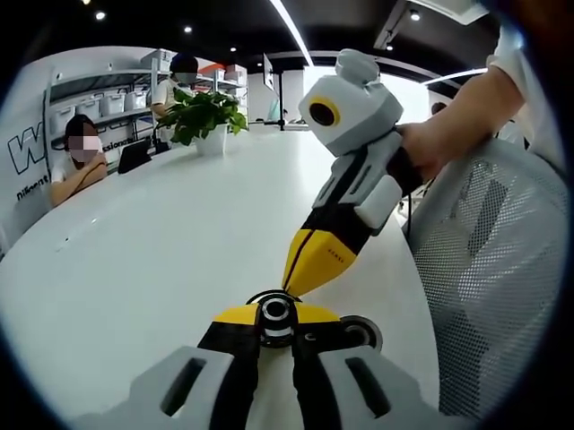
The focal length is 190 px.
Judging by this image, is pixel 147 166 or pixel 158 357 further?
pixel 147 166

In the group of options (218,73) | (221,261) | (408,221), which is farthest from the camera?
(218,73)

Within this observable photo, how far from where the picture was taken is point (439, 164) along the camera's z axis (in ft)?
0.429

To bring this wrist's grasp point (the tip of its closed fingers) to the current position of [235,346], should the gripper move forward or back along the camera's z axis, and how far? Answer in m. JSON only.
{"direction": "back", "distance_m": 0.054}

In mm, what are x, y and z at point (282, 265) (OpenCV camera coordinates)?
(1, 49, 188)

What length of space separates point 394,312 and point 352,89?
184 millimetres

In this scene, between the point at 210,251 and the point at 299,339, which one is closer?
the point at 299,339

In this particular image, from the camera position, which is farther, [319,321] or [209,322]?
[209,322]

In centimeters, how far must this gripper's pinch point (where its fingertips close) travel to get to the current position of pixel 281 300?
1.2

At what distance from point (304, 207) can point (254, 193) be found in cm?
10.4

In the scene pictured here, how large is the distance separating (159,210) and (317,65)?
6310mm

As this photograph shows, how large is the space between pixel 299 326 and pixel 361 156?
0.437ft

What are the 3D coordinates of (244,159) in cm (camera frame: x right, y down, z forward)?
(-12.8, -19.5, 61.0)

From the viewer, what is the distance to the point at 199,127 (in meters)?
0.630

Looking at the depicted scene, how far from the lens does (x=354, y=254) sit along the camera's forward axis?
0.109 metres

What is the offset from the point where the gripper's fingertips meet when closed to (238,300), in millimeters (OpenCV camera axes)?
(-41, 13, 33)

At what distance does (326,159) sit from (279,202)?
0.365 meters

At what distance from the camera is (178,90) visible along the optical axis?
0.542 m

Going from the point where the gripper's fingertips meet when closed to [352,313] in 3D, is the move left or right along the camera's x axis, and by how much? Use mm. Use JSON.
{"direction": "right", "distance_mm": 55}

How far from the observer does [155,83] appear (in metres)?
1.509

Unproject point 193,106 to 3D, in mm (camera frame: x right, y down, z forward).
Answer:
(-339, -425, 571)

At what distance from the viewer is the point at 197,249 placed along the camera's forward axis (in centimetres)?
20.7

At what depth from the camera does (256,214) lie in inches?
10.98

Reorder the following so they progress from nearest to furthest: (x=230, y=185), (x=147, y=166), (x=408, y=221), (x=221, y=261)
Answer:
(x=221, y=261) → (x=408, y=221) → (x=230, y=185) → (x=147, y=166)

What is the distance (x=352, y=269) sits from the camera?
0.588ft

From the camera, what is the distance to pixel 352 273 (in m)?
0.174

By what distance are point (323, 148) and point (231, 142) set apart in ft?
1.793
